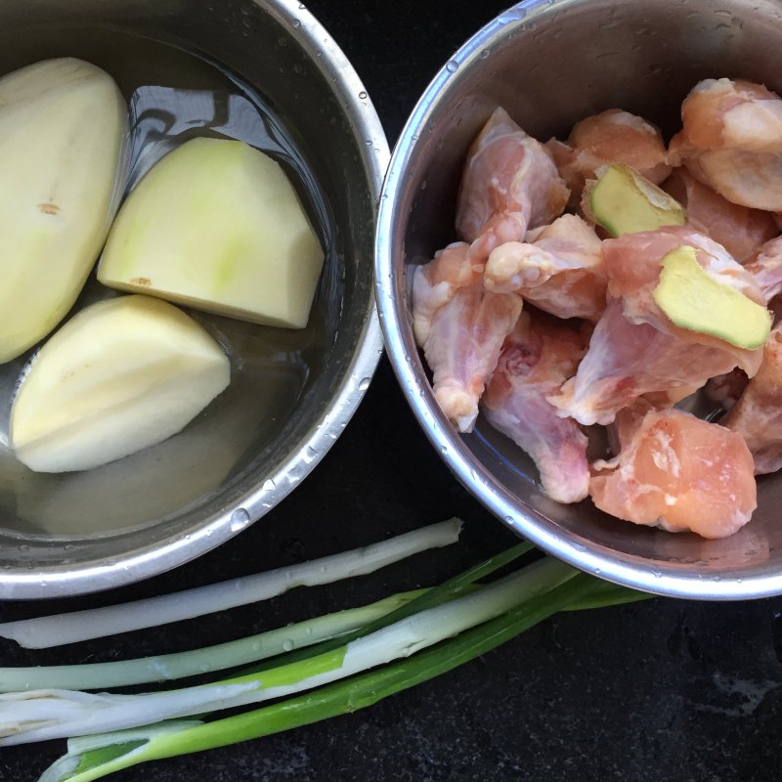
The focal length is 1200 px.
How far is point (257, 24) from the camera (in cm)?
47.0
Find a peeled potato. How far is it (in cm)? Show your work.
Location: (217, 236)
Opposite edges: (121, 208), (321, 267)
Size in pixels = √((321 - 121)² + (267 - 208)²) = 209 px
Actual size ≈ 8.3 cm
Depth = focal length · actual size / size in pixels = 1200 · 8.3 / 209 = 47.7 cm
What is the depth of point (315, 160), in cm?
50.5
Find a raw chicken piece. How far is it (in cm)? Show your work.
Location: (648, 331)
Opposite edges: (586, 423), (713, 241)
Size in pixels = √((713 - 586)² + (423 - 241)²) = 222 px
Actual size ≈ 8.0 cm
Depth = focal length · actual size / size in pixels = 1200 · 8.0 / 222 = 43.2 cm
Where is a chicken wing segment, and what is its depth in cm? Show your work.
Location: (531, 407)
Opposite edges: (523, 313), (560, 500)
Size in pixels = √((560 - 523)² + (500 - 313)²) = 191 px
Actual size ≈ 7.3 cm
Depth = focal length · actual size / size in pixels = 1200 · 7.3 / 191 = 45.9 cm
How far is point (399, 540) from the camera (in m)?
0.525
